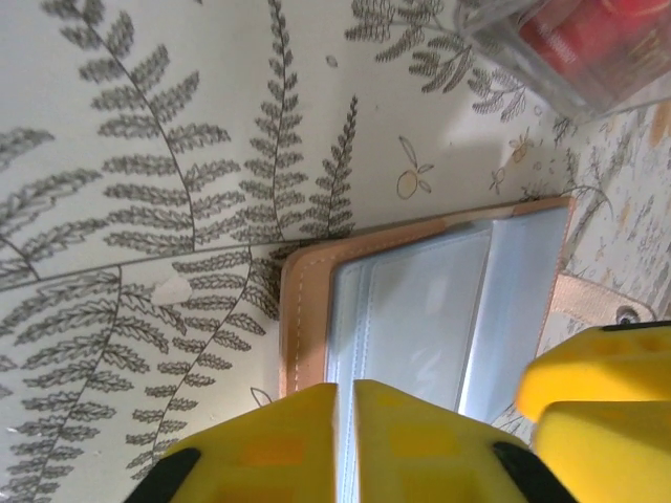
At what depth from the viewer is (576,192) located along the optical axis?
0.203 m

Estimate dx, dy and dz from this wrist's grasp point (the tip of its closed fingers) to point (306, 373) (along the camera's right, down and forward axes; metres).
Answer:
(-0.010, -0.004, 0.007)

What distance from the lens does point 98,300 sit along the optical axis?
69 mm

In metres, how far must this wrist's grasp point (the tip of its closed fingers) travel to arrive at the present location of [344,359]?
0.015

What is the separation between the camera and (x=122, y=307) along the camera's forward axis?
0.072m

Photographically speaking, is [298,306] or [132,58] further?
[298,306]

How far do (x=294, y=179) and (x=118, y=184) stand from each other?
0.114 ft

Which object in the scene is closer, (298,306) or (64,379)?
(64,379)

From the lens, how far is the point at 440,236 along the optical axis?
124 mm

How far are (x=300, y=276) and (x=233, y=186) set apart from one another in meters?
0.025

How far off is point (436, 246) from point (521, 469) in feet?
0.237

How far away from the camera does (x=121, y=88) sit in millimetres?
63

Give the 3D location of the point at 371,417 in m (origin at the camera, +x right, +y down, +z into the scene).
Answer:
(0.006, 0.029, 0.072)

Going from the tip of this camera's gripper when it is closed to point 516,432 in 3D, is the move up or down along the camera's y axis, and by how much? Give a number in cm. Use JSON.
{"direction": "down", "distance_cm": 7.7}

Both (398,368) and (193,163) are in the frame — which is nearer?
(193,163)

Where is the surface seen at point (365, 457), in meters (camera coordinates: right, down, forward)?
(0.004, 0.031, 0.060)

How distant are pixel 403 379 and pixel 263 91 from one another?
9.3 centimetres

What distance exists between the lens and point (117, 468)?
0.264 feet

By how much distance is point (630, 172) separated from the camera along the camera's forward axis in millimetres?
256

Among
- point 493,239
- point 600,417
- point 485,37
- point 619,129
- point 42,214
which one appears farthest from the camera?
point 619,129

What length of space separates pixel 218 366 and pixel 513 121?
125 mm

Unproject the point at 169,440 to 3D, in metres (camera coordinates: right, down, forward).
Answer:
(-0.036, 0.040, 0.086)

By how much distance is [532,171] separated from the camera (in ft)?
0.536

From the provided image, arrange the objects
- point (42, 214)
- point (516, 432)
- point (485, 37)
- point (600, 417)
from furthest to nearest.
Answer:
point (516, 432) → point (485, 37) → point (600, 417) → point (42, 214)

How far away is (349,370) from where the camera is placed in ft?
0.359

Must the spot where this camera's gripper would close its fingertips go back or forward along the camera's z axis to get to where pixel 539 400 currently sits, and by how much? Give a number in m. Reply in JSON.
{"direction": "forward", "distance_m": 0.027}
